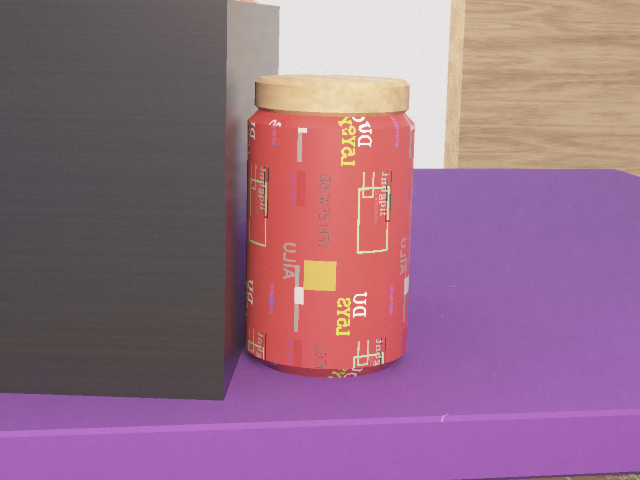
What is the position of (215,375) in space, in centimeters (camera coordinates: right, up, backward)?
(-4.5, -5.8, -50.4)

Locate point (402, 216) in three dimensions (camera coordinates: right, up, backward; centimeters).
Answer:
(3.8, 1.1, -54.1)

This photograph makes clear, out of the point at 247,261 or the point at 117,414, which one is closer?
the point at 117,414

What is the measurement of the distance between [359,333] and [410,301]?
0.161 meters

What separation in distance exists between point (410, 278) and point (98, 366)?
29.3cm

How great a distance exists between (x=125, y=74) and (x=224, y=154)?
5.2 centimetres

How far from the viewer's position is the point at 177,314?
0.500m

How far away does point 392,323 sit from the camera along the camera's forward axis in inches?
21.49

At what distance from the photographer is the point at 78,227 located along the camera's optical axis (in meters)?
0.494

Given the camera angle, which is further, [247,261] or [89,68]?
[247,261]

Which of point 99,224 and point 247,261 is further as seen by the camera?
point 247,261

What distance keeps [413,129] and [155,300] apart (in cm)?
14.4

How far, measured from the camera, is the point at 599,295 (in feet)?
2.357

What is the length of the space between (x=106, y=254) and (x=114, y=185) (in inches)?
1.17

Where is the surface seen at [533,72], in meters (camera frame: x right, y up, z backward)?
(0.422, 0.331, -2.316)

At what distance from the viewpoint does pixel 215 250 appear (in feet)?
1.620

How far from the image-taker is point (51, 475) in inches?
18.42

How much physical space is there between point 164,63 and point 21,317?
126 mm

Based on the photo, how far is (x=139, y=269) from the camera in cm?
49.7

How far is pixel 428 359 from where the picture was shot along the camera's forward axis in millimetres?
575

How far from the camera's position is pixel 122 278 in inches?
19.59
